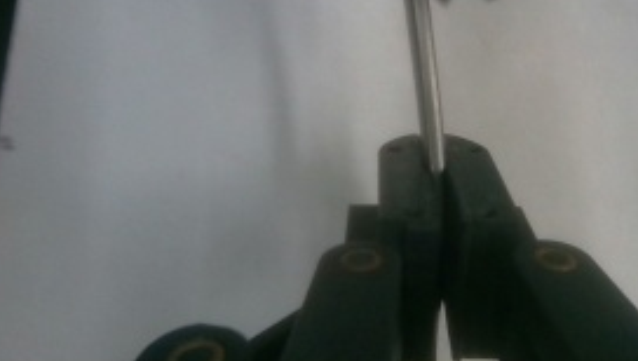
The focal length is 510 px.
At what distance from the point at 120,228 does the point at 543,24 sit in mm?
138

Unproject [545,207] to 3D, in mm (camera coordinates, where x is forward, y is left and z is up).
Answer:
(143, -66, -8)

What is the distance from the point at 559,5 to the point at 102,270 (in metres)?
0.16

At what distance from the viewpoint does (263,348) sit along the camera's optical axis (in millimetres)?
64

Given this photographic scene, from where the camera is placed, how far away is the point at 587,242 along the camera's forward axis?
0.14 m

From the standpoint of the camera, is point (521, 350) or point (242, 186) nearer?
point (521, 350)

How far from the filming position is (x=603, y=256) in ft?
0.47

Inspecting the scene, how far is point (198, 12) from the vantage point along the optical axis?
130mm

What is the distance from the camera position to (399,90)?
0.14 meters

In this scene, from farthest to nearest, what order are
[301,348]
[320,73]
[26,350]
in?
[320,73]
[26,350]
[301,348]

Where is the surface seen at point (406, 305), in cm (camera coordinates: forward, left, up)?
(7.8, -1.4, -1.9)

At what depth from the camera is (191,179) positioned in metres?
0.12

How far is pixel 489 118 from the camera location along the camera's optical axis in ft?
0.47

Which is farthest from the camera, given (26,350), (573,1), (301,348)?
(573,1)

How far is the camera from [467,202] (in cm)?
7.6

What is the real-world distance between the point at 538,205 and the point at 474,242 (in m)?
0.08

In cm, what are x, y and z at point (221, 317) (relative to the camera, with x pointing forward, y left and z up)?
(11.6, 2.1, -3.0)

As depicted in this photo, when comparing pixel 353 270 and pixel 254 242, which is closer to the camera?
pixel 353 270

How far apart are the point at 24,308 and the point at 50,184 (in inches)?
0.97

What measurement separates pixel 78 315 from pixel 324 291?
0.07 metres

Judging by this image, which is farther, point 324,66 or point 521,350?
point 324,66

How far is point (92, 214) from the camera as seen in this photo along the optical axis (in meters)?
0.11
